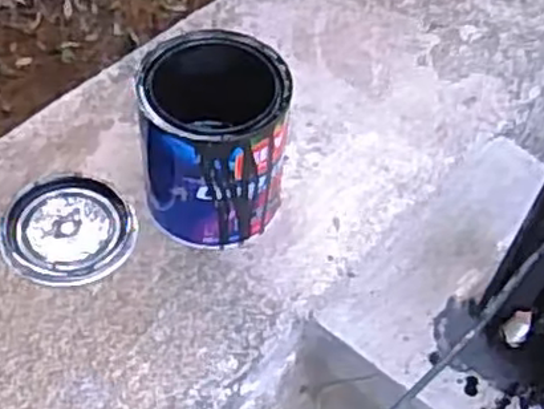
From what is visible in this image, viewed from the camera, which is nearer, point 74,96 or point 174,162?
point 174,162

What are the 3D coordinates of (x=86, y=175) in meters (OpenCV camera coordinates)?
(-0.152, -0.023, 0.700)

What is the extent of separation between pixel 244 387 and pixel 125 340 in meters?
0.094

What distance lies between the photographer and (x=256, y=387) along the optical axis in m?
0.638

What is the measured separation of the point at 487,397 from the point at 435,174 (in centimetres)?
20.5

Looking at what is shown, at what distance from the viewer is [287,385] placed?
0.696 metres

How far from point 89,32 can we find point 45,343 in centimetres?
132.6

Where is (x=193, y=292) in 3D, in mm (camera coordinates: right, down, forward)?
(-60, 67, 640)

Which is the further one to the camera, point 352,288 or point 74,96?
point 74,96

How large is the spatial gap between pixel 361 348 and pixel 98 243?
0.217 m

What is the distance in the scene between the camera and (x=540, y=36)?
0.855 meters

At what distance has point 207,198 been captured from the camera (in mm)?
620

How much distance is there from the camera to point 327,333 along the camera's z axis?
2.088 ft

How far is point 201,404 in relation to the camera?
1.912 feet

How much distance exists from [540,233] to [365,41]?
0.333 meters

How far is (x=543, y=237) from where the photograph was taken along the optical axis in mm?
557

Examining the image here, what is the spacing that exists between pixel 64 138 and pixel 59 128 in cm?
1.4

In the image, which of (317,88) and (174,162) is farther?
(317,88)

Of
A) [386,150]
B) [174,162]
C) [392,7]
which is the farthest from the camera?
[392,7]

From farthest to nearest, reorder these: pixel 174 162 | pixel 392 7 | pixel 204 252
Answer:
pixel 392 7 > pixel 204 252 > pixel 174 162

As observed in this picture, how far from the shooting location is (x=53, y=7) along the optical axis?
185.3 centimetres

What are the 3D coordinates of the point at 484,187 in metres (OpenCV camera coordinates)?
(0.180, -0.013, 0.729)

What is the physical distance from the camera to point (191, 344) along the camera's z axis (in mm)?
610
